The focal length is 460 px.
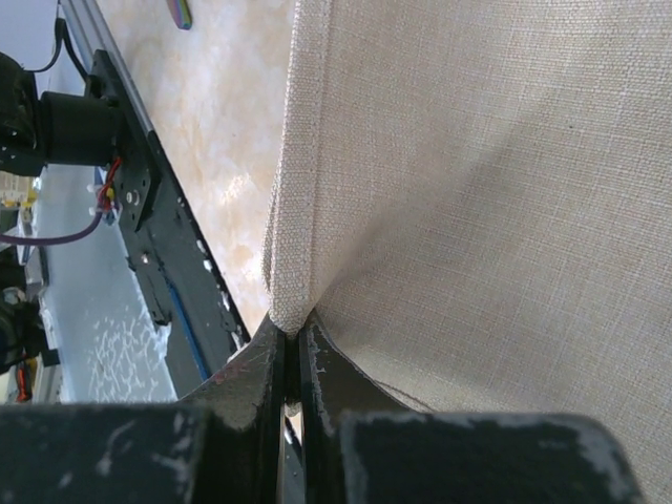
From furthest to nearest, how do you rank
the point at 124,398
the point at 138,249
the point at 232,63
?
1. the point at 124,398
2. the point at 138,249
3. the point at 232,63

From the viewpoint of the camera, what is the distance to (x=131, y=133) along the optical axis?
0.39m

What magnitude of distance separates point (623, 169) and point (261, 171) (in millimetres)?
181

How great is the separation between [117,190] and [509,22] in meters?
0.39

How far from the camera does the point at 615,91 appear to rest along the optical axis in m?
0.13

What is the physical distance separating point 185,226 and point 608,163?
0.28 metres

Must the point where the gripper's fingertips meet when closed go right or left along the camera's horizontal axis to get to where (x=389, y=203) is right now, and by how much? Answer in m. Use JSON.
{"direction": "right", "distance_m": 0.030}

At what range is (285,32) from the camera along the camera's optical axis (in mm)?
237

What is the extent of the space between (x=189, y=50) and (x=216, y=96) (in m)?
0.06

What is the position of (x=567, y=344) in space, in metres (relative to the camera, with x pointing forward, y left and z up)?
(0.142, -0.070, -0.028)

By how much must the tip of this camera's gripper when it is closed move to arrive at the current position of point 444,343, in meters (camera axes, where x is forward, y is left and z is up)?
(0.012, -0.051, -0.010)

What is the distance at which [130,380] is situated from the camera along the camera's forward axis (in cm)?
44.0

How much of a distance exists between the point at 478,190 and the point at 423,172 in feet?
0.07

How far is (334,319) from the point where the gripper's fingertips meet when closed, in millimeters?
15

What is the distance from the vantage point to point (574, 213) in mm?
139

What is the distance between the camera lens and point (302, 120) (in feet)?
0.40

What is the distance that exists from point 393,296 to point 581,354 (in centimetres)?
5.9

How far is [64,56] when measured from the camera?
1.842 feet

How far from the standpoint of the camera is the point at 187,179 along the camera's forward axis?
1.100 feet

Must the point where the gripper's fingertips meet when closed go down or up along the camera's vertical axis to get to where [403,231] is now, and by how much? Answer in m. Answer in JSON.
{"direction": "up", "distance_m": 0.028}

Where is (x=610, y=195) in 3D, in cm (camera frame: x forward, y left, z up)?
(13.2, -7.7, 1.6)

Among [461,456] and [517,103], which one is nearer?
[461,456]

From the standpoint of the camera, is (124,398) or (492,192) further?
(124,398)

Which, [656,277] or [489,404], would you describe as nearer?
[656,277]

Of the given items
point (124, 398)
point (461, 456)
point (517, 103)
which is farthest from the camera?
point (124, 398)

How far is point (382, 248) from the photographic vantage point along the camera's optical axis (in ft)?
0.50

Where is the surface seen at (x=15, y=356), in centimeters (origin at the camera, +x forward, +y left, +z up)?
(250.1, 186.8, -60.8)
